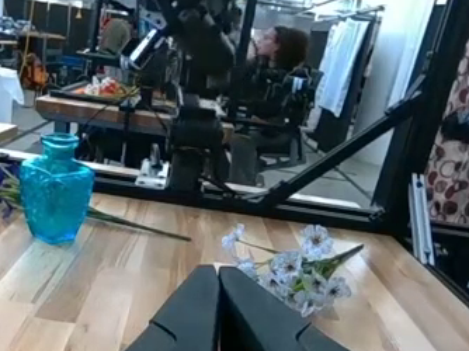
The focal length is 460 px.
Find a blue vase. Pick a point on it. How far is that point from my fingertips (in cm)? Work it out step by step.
Where the fingertips would meet: pixel (222, 289), depth ~ 11.0 cm
Blue vase: pixel (55, 188), depth ~ 51.1 cm
Forward = object depth - fingertip depth = 51.1 - 11.0 = 40.1 cm
Right of the fingertips ~ -15.0 cm
Down from the fingertips ~ -4.3 cm
Distance = sqrt(forward**2 + right**2 + down**2) = sqrt(40.1**2 + (-15.0)**2 + (-4.3)**2) = 43.0 cm
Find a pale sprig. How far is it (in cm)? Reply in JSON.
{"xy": [298, 266], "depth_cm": 44.9}
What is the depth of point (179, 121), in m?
0.728
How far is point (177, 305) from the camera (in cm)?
8.1
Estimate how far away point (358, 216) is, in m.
0.781
